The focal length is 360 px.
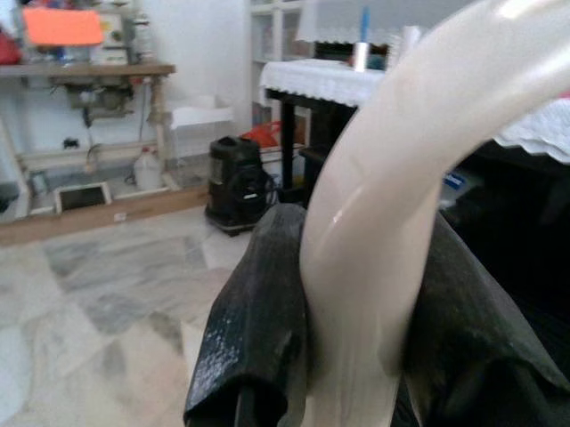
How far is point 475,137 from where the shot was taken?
0.07 m

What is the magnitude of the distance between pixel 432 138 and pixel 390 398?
5.5 centimetres

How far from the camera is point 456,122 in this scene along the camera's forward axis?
67 millimetres

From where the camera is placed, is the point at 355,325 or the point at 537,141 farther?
the point at 537,141

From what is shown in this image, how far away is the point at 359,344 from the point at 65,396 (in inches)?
45.07

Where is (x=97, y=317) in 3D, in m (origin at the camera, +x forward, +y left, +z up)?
(1.169, 0.624, -0.366)

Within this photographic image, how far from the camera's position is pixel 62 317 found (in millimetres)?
1163

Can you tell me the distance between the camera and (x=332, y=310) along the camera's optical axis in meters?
0.06

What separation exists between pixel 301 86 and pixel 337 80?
20.5 centimetres

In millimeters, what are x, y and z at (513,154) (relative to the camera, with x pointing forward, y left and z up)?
(880, -554, 127)

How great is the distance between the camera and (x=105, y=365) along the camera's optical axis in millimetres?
1008

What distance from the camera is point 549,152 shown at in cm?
80.7

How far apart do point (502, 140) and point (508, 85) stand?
0.97 meters

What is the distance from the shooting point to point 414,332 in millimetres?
64

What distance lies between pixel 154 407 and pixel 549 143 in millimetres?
1137

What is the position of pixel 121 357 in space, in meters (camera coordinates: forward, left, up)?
(1.034, 0.482, -0.440)

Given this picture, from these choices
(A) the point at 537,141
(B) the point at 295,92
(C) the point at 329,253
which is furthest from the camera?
(B) the point at 295,92

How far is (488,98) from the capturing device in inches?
2.55

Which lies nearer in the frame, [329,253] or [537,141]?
[329,253]

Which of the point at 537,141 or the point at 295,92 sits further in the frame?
the point at 295,92

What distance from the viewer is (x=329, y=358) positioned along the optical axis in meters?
0.07

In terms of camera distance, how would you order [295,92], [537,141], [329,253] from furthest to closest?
[295,92]
[537,141]
[329,253]
